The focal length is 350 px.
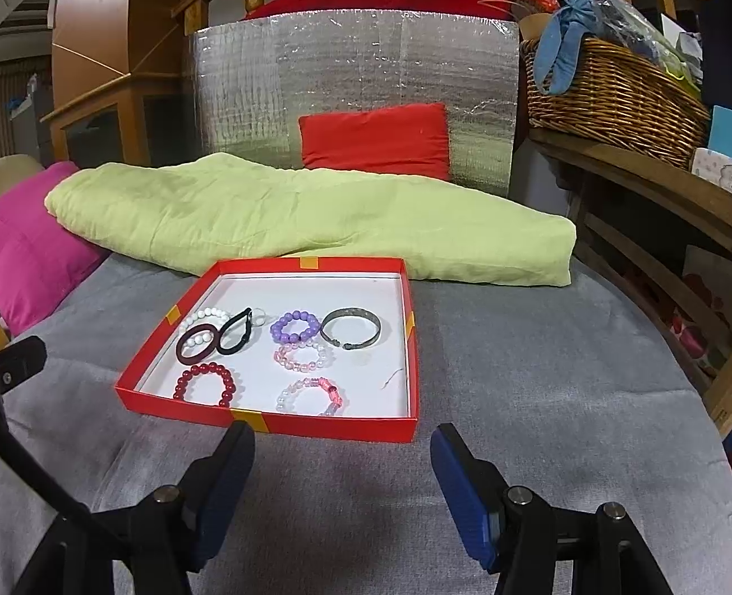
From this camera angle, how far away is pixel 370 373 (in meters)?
0.304

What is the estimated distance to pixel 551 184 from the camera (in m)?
0.943

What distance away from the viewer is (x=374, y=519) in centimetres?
18.9

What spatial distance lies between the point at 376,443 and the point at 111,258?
56.1 centimetres

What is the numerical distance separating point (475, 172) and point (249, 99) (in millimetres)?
704

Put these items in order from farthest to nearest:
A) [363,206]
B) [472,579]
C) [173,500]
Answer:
[363,206] > [472,579] > [173,500]

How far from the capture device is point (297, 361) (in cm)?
31.2

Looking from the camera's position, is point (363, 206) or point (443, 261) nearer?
point (443, 261)

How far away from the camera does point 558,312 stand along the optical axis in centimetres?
41.7

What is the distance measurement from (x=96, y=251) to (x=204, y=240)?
0.877ft

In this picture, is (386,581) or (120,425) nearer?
(386,581)

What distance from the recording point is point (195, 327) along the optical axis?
347 millimetres

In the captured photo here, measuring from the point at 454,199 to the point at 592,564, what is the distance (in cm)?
50.5

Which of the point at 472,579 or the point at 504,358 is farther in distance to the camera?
the point at 504,358

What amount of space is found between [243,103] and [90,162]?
0.531 m

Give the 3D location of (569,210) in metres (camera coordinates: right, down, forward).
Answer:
(0.663, -0.298, 0.962)

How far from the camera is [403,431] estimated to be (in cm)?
23.6

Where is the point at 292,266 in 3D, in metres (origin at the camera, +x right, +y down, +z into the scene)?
(-0.099, -0.043, 0.461)

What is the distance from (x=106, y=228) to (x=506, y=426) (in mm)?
598

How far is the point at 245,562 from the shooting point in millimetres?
155

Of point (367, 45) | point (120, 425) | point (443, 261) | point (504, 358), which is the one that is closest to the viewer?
point (120, 425)

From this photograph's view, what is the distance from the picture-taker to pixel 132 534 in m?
0.048

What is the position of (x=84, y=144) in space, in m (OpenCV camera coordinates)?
(-0.869, -0.527, 0.742)
